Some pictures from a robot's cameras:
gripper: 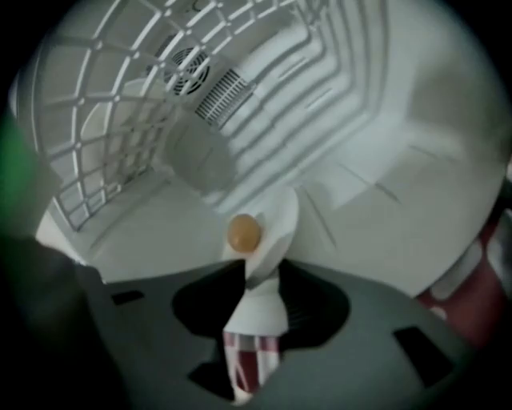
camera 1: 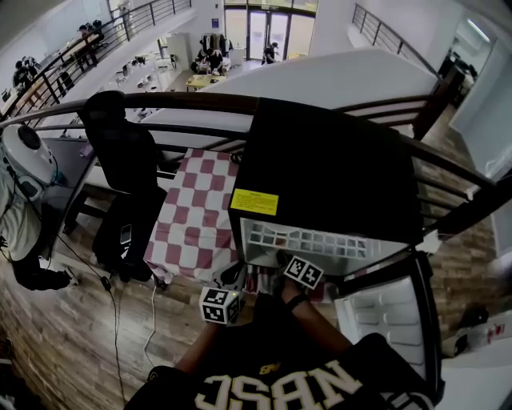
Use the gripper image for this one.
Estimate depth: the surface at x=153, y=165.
0.178 meters.
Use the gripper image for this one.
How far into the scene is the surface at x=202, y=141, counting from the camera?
0.179 meters.
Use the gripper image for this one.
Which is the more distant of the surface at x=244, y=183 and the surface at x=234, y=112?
The surface at x=244, y=183.
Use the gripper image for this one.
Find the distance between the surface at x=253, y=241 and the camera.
0.135 meters.
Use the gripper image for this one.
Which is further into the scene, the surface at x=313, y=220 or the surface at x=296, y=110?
The surface at x=296, y=110.
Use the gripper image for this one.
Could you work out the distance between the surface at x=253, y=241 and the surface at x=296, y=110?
0.191 meters.
